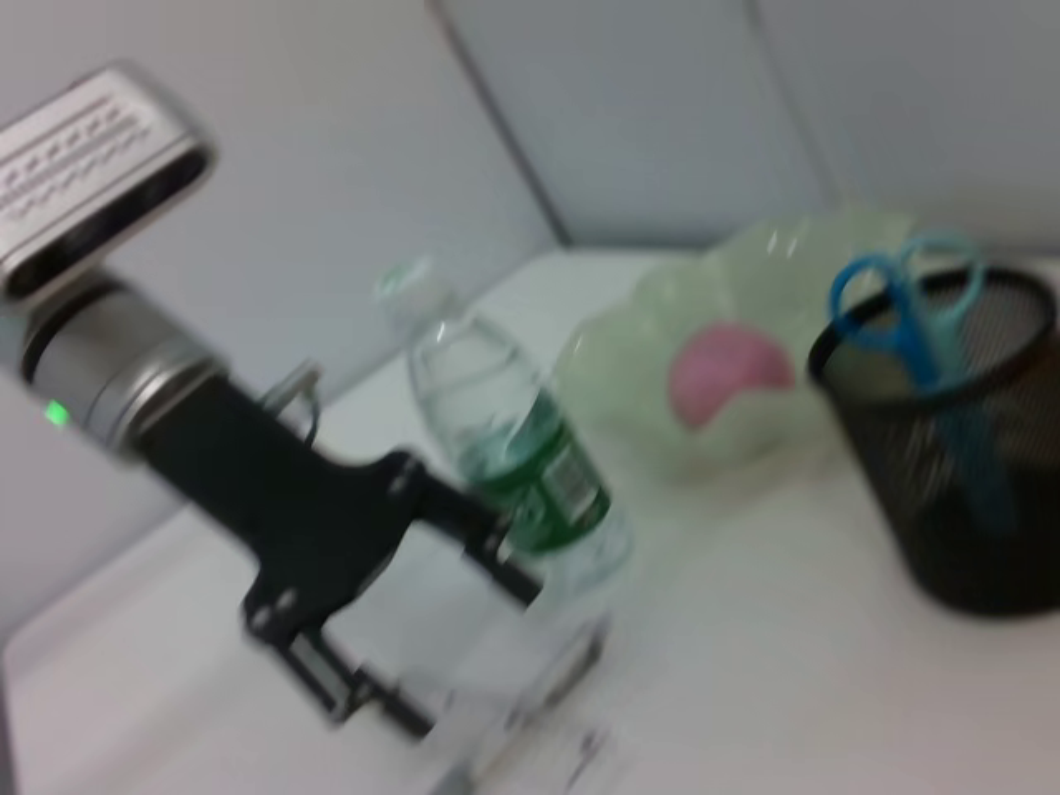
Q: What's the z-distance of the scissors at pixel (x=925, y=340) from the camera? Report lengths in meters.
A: 0.345 m
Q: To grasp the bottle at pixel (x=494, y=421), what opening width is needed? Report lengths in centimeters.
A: 5.4 cm
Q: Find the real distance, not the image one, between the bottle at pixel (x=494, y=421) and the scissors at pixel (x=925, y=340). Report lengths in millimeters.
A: 183 mm
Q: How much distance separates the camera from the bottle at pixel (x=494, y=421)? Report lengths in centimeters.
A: 44.2 cm
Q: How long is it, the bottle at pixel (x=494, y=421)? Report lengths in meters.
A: 0.179 m
